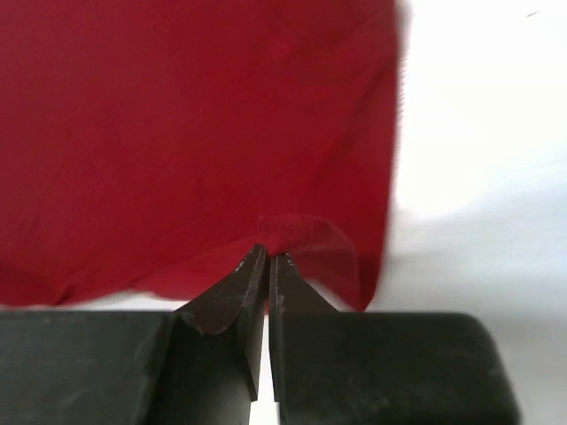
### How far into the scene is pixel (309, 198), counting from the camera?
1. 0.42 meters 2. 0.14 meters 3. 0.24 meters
3

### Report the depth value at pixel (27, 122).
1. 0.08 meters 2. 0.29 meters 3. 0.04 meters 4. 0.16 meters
2

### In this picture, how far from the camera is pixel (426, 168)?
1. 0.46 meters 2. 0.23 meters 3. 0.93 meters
2

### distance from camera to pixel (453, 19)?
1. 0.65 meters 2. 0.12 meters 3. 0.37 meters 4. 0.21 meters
4

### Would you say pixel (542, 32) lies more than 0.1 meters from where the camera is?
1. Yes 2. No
1

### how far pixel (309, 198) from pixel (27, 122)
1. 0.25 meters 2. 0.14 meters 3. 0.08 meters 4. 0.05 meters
1

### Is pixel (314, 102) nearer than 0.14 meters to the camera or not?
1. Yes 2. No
2

